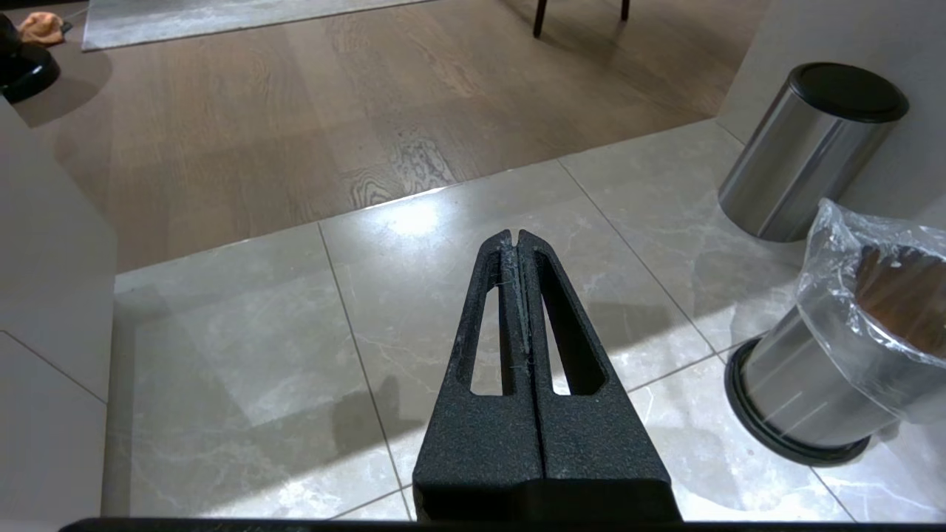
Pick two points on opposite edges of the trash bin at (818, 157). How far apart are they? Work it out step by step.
True size ≈ 21.2 cm
Opposite edges: (765, 115), (849, 182)
Size in the image = √((849 - 765)² + (182 - 115)²) = 107 px
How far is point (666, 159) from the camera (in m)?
1.287
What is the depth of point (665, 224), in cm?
112.1
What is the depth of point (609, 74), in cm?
160.0
